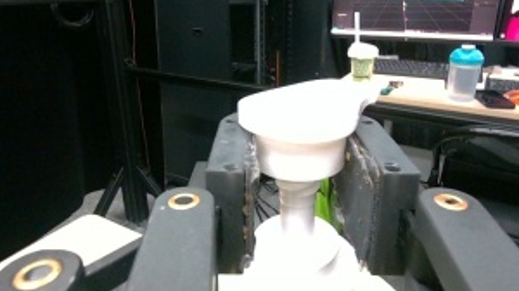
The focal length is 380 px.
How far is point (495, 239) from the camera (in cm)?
6.1
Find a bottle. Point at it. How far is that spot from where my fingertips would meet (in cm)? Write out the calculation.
Where the fingertips would meet: pixel (293, 141), depth ~ 11.2 cm
Bottle: pixel (467, 58), depth ~ 104.7 cm
Ahead = object depth - fingertip depth = 104.7 - 11.2 = 93.5 cm
Right of the fingertips ~ 56.2 cm
Down from the fingertips ~ -17.8 cm
Straight-line distance = sqrt(ahead**2 + right**2 + down**2) = sqrt(93.5**2 + 56.2**2 + (-17.8)**2) = 110.5 cm
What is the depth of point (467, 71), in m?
1.065
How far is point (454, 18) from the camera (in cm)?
136.5
